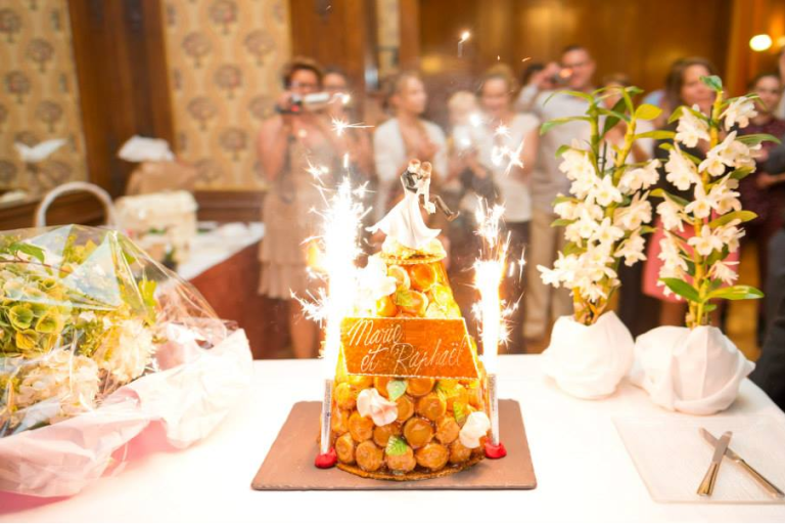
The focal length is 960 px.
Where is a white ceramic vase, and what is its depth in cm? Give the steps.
Position in the image: (689, 368)
Endpoints: (635, 358), (746, 376)
Size in the image = √((746 − 635)² + (376 − 358)²) = 112 px
Actual size ≈ 18.8 cm
Depth = focal length × actual size / size in the image = 960 × 18.8 / 112 = 161.1 cm
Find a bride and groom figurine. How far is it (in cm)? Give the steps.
Position in the image: (410, 209)
Endpoints: (404, 245), (427, 162)
Size in the image = √((427 − 404)² + (245 − 162)²) = 86 px
Actual size ≈ 12.8 cm
Depth = focal length × actual size / size in the image = 960 × 12.8 / 86 = 142.9 cm
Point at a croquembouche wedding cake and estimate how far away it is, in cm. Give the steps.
Position in the image: (408, 357)
Endpoints: (408, 477), (414, 161)
Size in the image = √((414 − 408)² + (477 − 161)²) = 316 px
Actual size ≈ 47.1 cm
Depth = focal length × actual size / size in the image = 960 × 47.1 / 316 = 143.1 cm
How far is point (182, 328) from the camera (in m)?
1.630
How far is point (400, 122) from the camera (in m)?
1.993
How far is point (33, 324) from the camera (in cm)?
140.2
